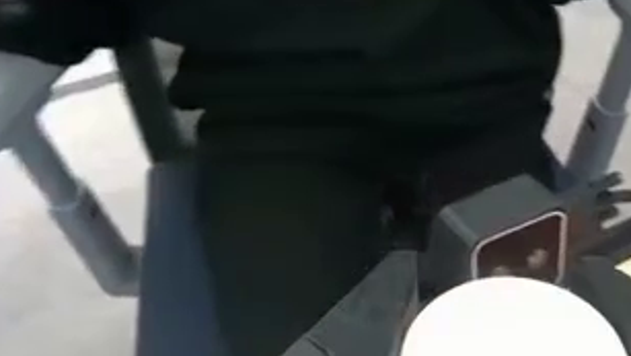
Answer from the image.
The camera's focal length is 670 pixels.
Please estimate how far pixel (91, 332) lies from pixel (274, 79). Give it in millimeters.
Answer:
1008 millimeters
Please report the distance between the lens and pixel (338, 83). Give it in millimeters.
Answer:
513 millimeters
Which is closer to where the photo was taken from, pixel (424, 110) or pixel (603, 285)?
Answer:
pixel (603, 285)
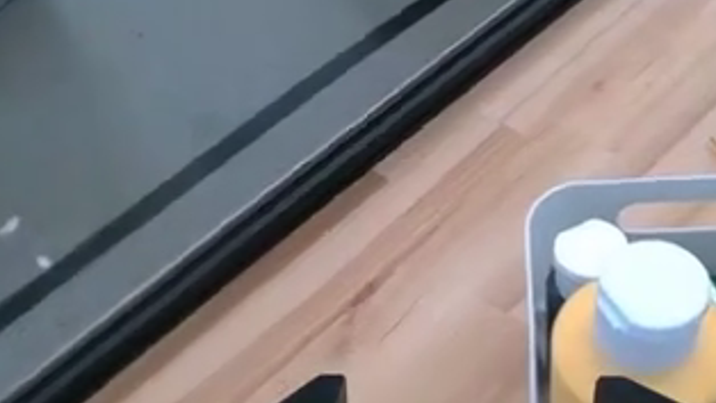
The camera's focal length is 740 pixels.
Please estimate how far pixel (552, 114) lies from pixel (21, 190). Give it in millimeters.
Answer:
1672 millimeters
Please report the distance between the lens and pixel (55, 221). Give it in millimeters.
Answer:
1751 millimeters
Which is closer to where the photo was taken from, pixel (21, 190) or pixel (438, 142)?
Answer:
pixel (438, 142)
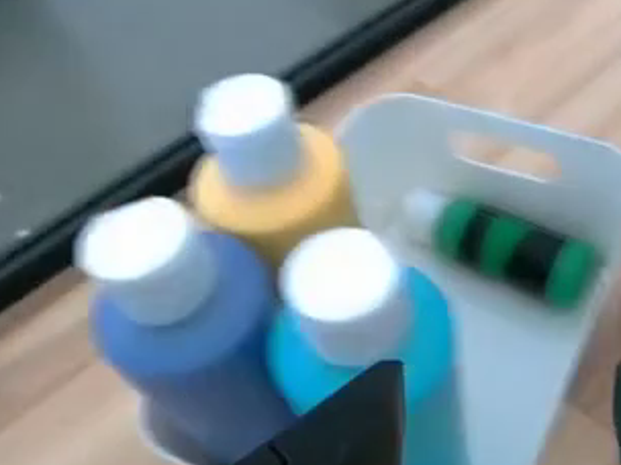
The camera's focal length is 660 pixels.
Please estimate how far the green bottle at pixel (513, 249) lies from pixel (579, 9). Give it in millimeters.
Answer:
261 millimeters
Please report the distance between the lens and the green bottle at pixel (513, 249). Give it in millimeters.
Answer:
306 millimeters
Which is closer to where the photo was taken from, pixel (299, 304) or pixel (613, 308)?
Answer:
pixel (299, 304)
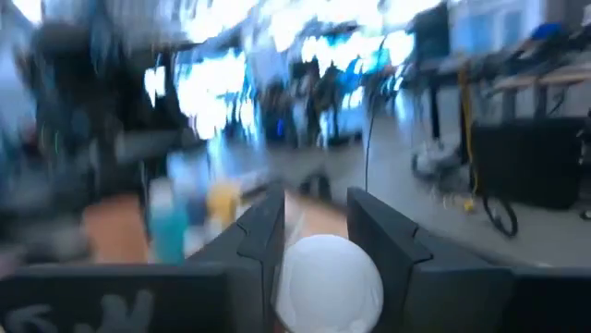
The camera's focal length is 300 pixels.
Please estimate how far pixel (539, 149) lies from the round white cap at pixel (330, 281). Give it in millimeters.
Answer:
2454 millimeters
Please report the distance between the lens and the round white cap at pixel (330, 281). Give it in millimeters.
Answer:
70 millimeters
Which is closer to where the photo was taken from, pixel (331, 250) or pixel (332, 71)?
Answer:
pixel (331, 250)
